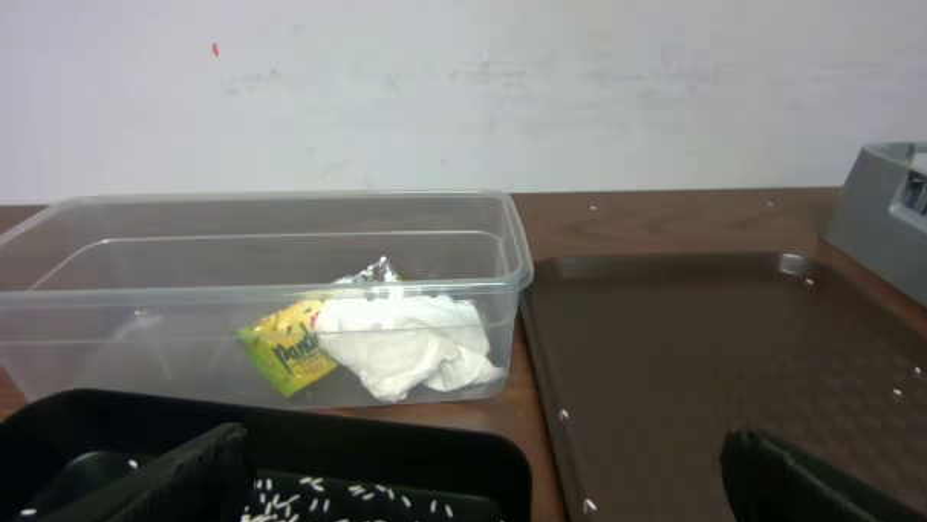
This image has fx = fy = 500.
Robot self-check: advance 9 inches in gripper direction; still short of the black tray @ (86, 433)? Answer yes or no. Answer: no
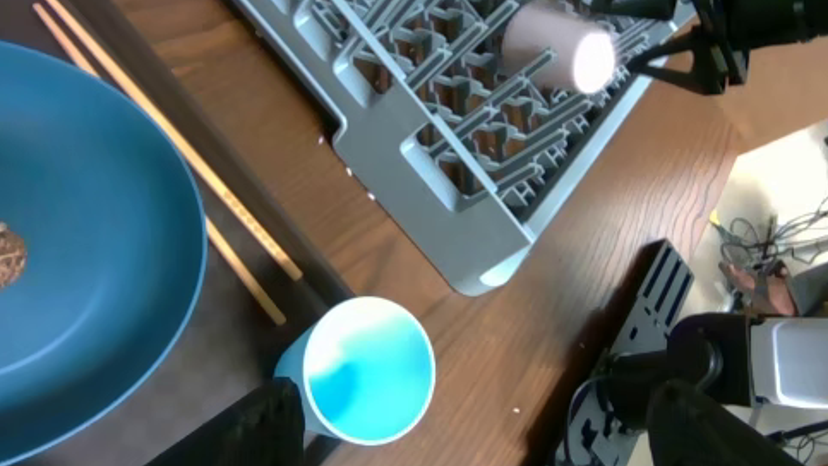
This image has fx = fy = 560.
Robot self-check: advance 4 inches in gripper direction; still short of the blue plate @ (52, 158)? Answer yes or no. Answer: yes
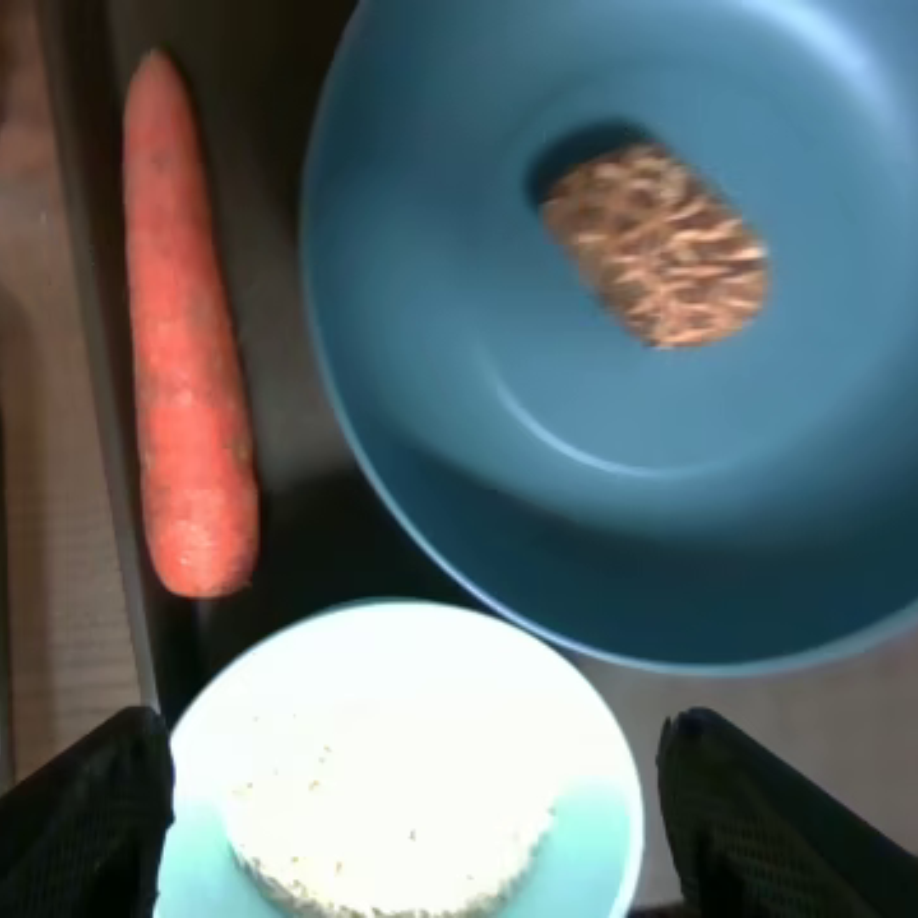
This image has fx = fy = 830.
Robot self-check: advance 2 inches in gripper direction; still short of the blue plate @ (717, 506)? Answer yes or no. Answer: yes
